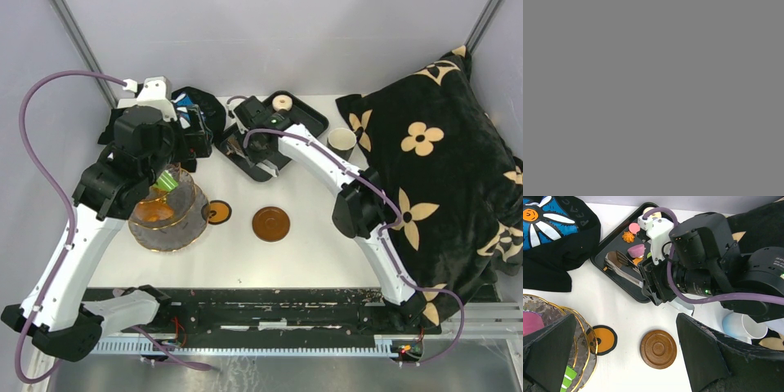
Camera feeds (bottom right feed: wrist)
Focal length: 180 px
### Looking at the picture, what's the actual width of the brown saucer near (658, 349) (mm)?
110 mm

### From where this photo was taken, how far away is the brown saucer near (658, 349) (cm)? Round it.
51 cm

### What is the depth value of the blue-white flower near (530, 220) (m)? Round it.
0.45 m

